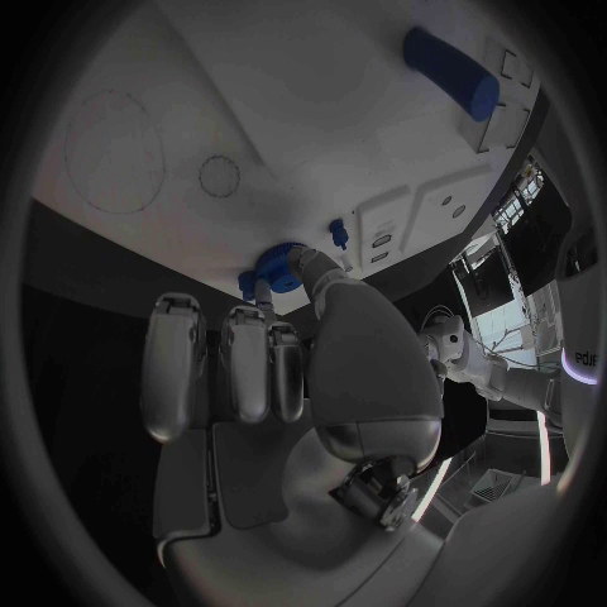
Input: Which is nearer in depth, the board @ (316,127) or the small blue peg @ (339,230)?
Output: The board
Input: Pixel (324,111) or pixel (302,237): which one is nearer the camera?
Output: Pixel (324,111)
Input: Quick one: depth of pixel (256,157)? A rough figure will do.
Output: 78 millimeters
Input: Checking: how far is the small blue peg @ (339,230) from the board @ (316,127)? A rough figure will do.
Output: 84 millimeters
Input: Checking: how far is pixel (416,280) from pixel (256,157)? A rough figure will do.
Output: 516 millimeters
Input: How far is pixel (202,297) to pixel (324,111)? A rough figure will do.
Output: 192 millimeters
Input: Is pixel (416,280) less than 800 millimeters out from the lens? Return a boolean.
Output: True
